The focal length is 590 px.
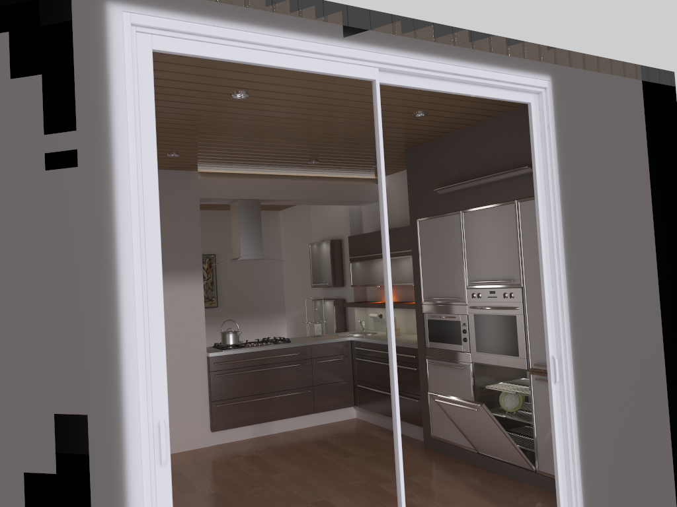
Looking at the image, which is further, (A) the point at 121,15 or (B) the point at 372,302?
(B) the point at 372,302

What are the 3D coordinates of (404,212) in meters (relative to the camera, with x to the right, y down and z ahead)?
(0.73, -0.45, 6.44)

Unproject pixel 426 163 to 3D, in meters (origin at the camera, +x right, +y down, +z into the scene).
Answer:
(0.77, -0.79, 5.12)

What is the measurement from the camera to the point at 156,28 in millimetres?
2263

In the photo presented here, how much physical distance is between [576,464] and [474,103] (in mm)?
2366

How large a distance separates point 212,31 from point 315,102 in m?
1.48

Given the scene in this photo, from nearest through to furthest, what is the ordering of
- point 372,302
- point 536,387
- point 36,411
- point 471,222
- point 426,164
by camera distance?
point 36,411 → point 536,387 → point 471,222 → point 426,164 → point 372,302

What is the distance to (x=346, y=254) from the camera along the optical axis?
729cm

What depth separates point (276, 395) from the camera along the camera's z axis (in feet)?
19.5

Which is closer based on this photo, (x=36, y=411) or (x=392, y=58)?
(x=36, y=411)

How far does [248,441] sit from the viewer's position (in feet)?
18.9

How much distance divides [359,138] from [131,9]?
280 cm

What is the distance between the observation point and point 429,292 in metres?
5.15

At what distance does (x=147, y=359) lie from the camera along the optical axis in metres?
2.17

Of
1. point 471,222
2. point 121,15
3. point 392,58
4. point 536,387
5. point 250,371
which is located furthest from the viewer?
point 250,371

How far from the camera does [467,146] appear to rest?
4.67 m

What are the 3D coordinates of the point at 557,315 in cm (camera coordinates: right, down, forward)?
(122, 35, 326)

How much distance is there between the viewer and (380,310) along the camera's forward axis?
6929 mm

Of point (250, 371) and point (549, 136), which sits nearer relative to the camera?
point (549, 136)

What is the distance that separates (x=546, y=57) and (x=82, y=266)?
2.68 meters

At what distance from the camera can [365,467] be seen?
15.7 feet

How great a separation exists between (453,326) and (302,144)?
1981 mm

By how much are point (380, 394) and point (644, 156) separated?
11.2 feet
